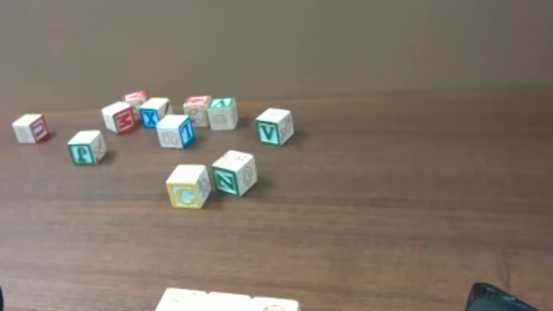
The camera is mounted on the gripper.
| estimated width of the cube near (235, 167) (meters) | 0.041 |
